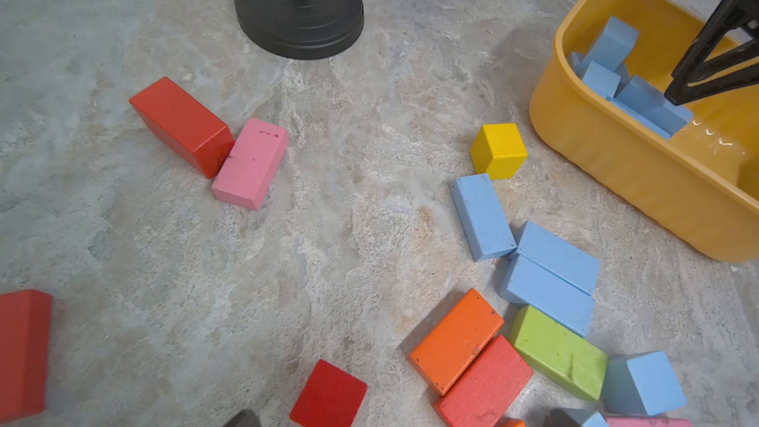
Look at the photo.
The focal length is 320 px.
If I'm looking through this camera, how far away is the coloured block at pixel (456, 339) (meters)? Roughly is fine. approximately 0.19 m
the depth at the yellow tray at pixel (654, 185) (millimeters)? approximately 238 mm
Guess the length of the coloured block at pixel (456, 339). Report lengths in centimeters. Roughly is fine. approximately 6 cm
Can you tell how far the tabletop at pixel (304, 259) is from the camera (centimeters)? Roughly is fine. approximately 21 cm
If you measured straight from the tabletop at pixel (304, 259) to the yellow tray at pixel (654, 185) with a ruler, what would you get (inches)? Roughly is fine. approximately 10 in
